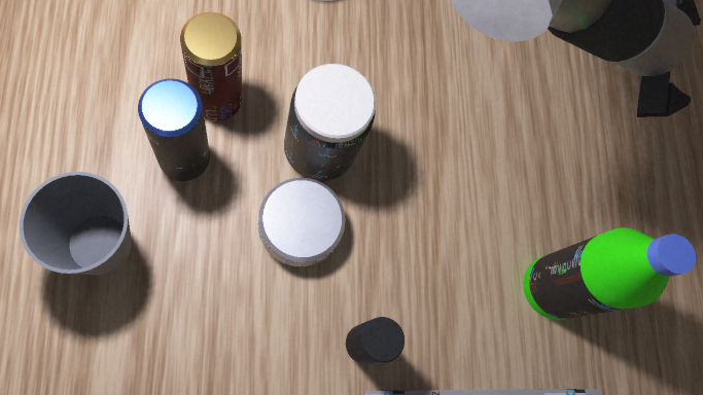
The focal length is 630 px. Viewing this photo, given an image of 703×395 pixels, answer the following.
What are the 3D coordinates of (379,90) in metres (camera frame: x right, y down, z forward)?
(0.031, -0.120, 0.697)

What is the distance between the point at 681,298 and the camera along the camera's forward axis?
688 millimetres

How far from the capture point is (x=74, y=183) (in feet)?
1.755

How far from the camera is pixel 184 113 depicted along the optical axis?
51.3 cm

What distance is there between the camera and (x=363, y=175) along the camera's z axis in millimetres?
667

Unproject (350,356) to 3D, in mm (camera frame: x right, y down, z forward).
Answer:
(-1, 154, 611)

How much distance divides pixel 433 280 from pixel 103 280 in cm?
32.8

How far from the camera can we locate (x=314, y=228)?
0.607 meters

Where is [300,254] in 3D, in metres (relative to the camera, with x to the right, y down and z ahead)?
(-0.049, 0.054, 0.598)

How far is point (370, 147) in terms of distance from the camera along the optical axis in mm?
677

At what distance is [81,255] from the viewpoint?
59.3cm

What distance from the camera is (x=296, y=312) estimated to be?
2.025 ft

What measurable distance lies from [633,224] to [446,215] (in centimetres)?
20.9

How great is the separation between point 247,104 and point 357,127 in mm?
174

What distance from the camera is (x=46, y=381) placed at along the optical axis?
563 millimetres
